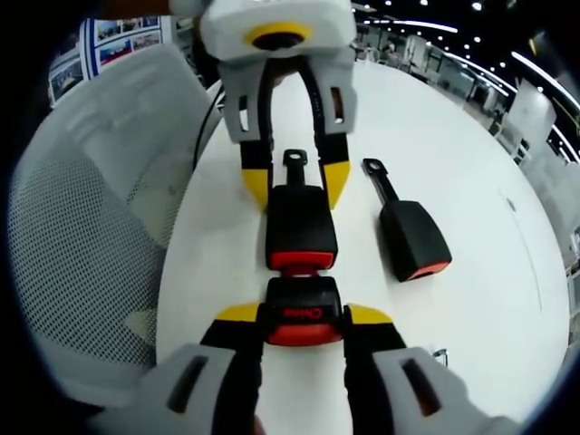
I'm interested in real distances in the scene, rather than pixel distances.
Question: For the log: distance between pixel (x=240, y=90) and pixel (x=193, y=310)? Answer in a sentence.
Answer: Pixel (x=193, y=310) lies at a distance from pixel (x=240, y=90) of about 0.161 metres.

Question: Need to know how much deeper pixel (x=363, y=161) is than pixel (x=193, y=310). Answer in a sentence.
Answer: Subtracting the depth of pixel (x=193, y=310) from that of pixel (x=363, y=161) gives 0.092 metres.

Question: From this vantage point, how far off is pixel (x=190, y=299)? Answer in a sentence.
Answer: The camera sees pixel (x=190, y=299) at a depth of 0.124 metres.

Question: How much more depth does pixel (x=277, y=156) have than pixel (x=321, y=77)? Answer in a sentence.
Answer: With pixel (x=321, y=77) set to zero depth, pixel (x=277, y=156) sits at 0.116 metres.

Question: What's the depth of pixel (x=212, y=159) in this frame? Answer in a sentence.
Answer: Measured from the camera, pixel (x=212, y=159) is 0.213 metres away.

